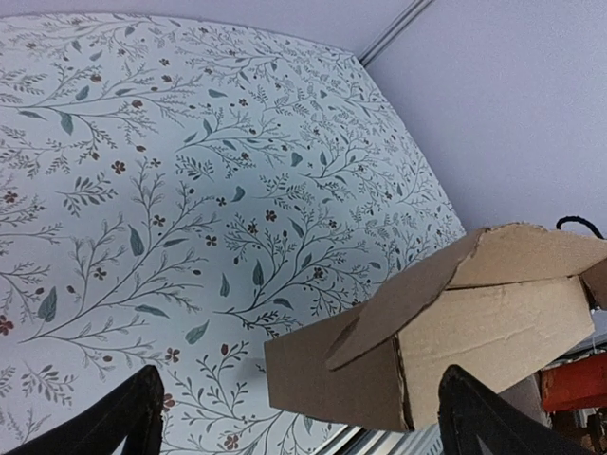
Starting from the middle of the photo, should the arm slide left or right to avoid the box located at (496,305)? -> left
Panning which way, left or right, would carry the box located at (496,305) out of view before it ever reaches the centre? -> left
